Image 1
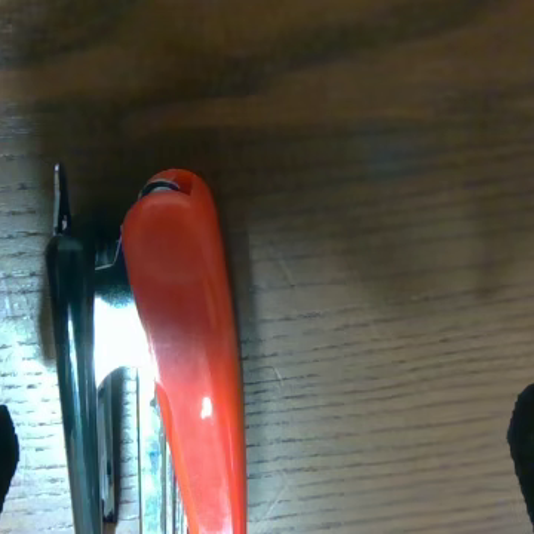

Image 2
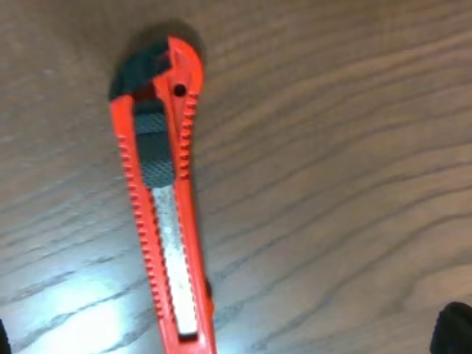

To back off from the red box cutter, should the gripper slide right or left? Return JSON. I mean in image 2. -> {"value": "right"}
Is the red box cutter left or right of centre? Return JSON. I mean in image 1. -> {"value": "left"}
